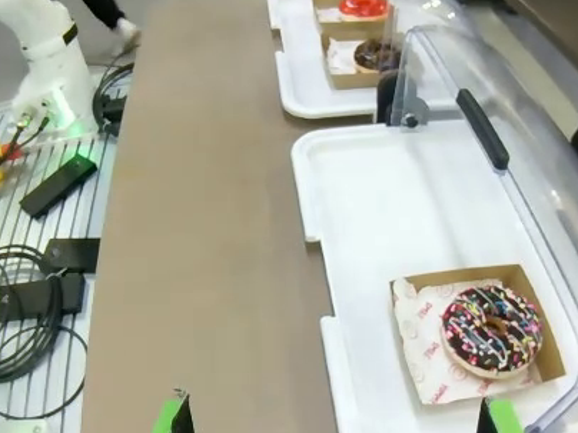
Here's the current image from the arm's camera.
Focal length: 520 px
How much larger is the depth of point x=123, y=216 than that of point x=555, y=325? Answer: approximately 0.162 m
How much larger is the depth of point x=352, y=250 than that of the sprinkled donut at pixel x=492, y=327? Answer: approximately 0.118 m
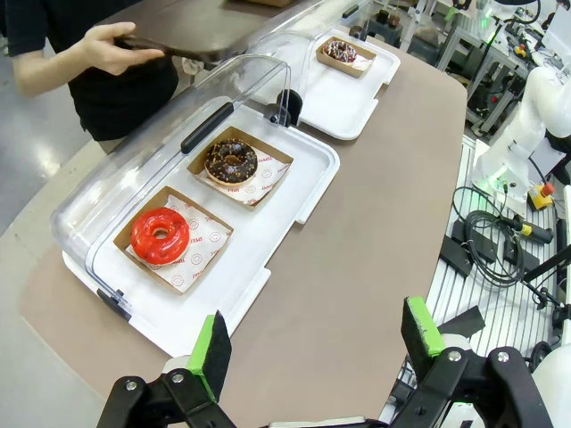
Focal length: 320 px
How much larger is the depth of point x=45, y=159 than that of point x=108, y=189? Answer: approximately 1.213 m
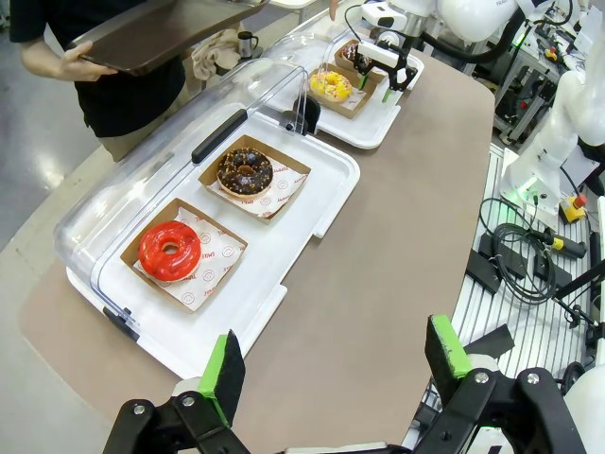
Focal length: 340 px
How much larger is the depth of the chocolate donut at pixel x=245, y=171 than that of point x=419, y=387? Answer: approximately 0.102 m
